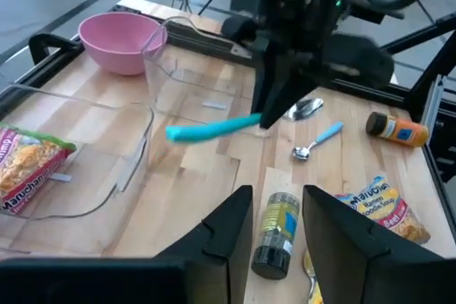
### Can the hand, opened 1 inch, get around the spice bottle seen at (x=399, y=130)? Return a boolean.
false

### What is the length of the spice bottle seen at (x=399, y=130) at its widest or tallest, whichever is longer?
about 4.8 inches

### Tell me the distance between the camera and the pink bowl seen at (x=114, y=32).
about 22.4 inches

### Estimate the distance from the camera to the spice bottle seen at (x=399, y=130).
about 22.5 inches

